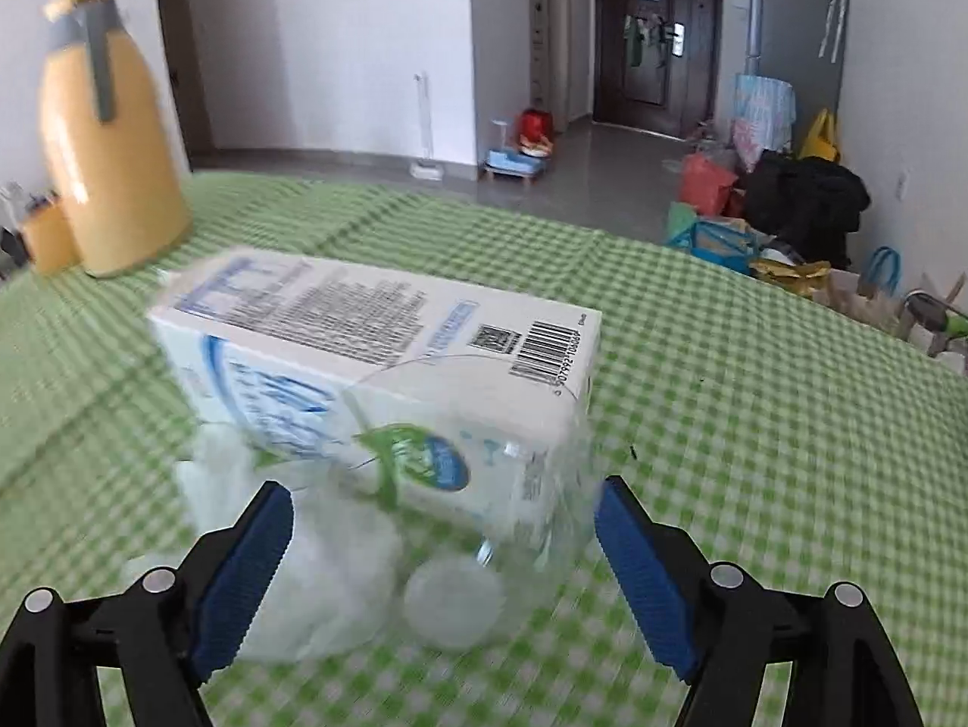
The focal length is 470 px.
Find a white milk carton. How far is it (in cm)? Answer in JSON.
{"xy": [449, 392], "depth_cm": 15.5}
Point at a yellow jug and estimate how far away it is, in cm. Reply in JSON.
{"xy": [100, 121], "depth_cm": 31.6}
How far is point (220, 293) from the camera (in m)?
0.213
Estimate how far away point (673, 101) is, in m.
3.541
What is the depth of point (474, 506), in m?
0.178
